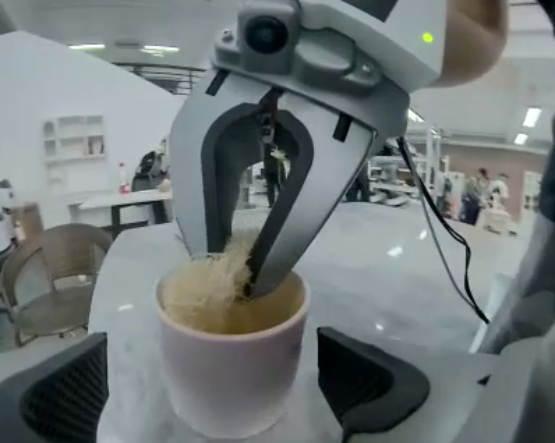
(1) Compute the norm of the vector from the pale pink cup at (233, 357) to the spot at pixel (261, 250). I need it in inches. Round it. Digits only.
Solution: 2
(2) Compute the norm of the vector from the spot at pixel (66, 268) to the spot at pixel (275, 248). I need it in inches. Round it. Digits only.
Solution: 45
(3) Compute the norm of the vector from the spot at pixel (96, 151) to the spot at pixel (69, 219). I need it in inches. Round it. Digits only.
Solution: 42
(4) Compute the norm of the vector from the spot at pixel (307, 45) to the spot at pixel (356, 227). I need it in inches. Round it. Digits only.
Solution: 21
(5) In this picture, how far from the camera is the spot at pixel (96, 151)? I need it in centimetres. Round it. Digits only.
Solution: 217
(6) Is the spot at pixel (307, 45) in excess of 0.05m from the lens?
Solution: yes
